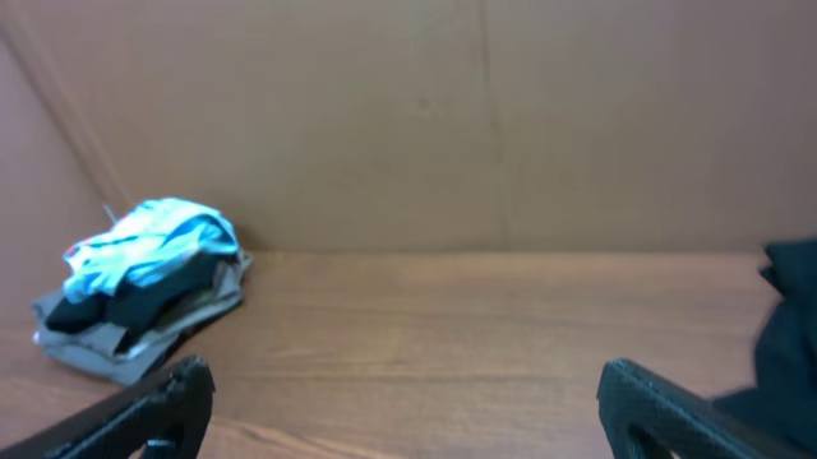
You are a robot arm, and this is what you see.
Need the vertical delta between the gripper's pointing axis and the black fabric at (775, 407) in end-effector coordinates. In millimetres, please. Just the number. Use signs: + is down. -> 219
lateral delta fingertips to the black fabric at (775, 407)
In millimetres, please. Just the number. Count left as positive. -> -321
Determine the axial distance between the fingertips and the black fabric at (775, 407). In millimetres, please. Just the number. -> 191
